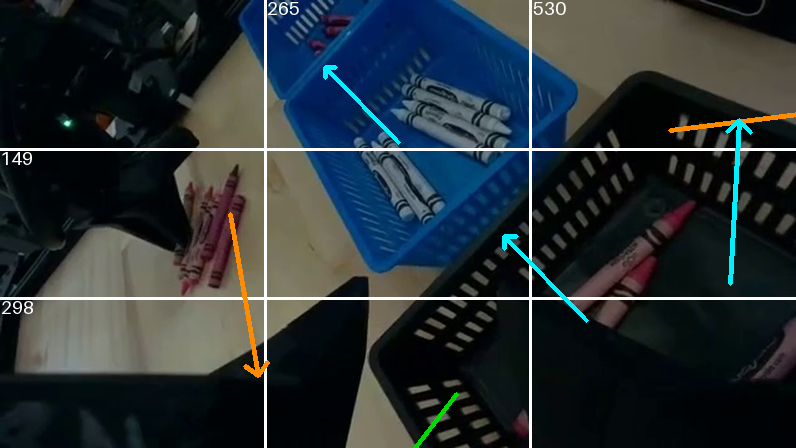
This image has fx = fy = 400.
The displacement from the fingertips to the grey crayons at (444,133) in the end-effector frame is 0.6 inches right, 1.0 inches up and 5.9 inches forward.
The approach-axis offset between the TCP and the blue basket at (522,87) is 4.2 inches.
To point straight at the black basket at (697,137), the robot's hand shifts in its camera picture up.
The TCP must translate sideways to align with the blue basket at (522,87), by 1.9 inches right.
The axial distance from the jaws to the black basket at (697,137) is 1.9 inches.
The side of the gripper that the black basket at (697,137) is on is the right.
